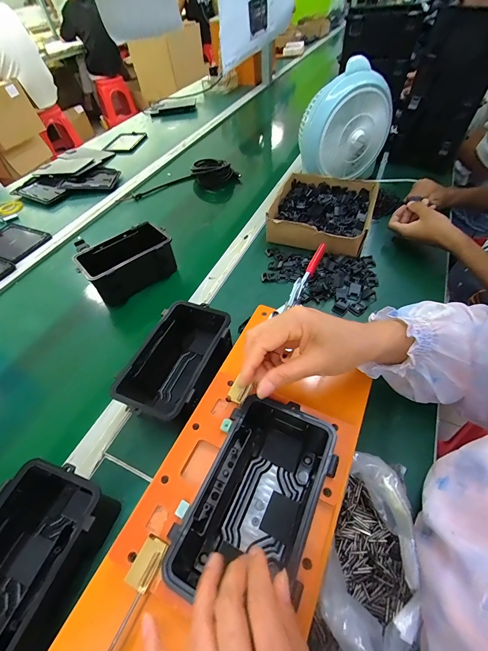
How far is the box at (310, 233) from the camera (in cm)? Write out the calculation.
Opposite edges: (270, 205), (371, 220)
Actual size: about 23.5 cm
Size in the image = sqrt((371 - 270)^2 + (220 - 205)^2) = 102 px
Focal length: about 290 px
Distance from the camera = focal length * actual size / size in the image = 290 * 23.5 / 102 = 66.8 cm
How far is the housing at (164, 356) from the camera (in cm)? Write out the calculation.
Opposite edges: (208, 306), (142, 413)
Actual size: about 18.7 cm
Size in the image = sqrt((208 - 142)^2 + (413 - 306)^2) = 126 px
Distance from the camera = focal length * actual size / size in the image = 290 * 18.7 / 126 = 43.0 cm
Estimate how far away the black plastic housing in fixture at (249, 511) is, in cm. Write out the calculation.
Opposite edges: (256, 397), (188, 602)
Actual size: about 21.7 cm
Size in the image = sqrt((256 - 188)^2 + (602 - 397)^2) = 216 px
Distance from the camera = focal length * actual size / size in the image = 290 * 21.7 / 216 = 29.1 cm
